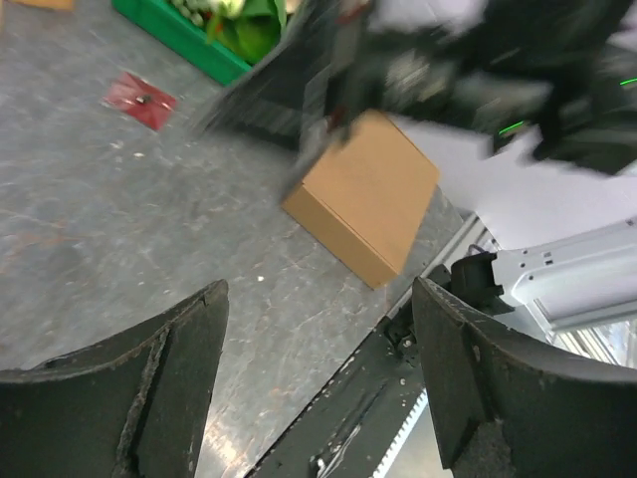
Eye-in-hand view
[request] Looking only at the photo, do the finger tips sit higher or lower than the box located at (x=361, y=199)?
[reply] Lower.
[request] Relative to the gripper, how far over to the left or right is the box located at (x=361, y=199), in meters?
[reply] 0.056 m right.
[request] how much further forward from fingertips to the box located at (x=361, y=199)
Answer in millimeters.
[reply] 314 mm.
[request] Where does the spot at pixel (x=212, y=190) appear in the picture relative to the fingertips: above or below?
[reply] Above.
